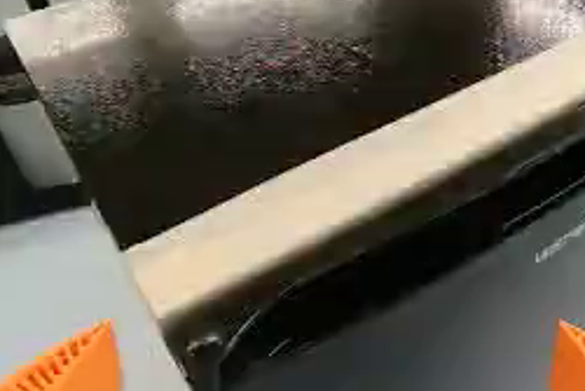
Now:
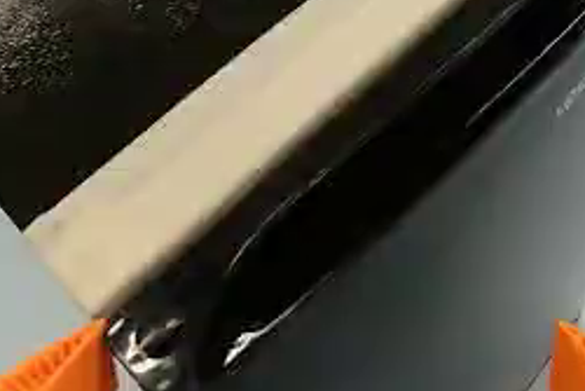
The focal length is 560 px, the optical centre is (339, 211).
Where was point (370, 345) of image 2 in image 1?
out of view
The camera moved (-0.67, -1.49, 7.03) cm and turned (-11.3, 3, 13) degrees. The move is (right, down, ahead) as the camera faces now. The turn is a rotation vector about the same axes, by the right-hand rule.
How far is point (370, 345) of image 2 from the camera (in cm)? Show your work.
Match in image 1: out of view, so can't triangulate
Estimated depth: about 24.4 cm
